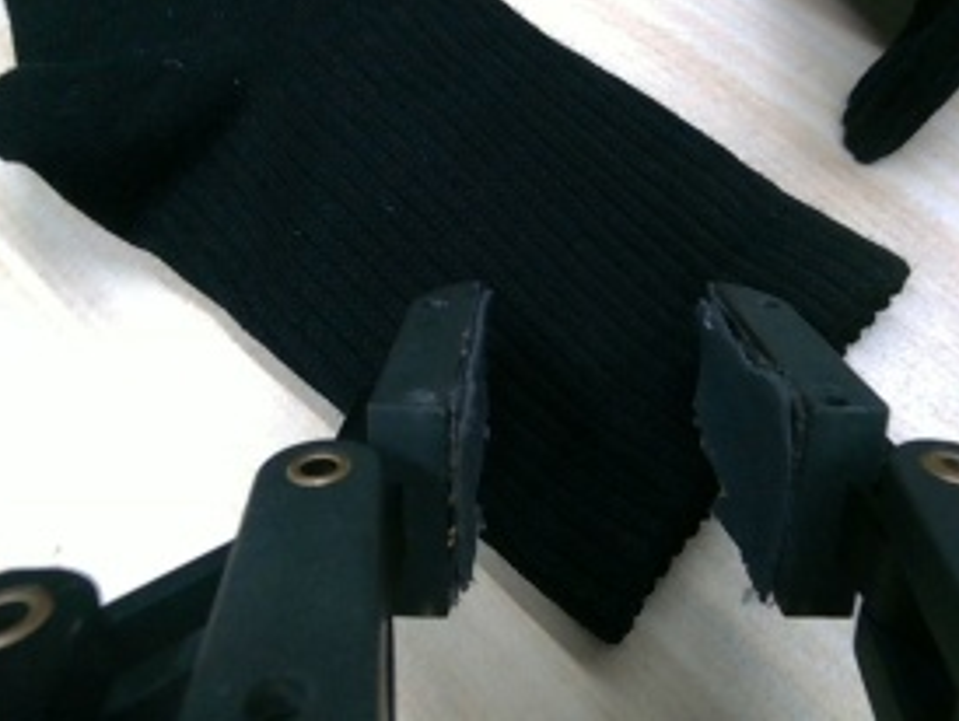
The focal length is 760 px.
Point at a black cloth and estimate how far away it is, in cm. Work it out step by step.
Position in the image: (278, 99)
Opposite edges: (243, 323), (498, 2)
Apparent size = √((498 - 243)² + (323 - 2)²) = 410 px
True size ≈ 7.3 cm
Depth = focal length · true size / apparent size = 760 · 7.3 / 410 = 13.5 cm
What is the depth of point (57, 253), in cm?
12.7
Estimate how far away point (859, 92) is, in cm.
12.7
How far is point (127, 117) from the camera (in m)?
0.127
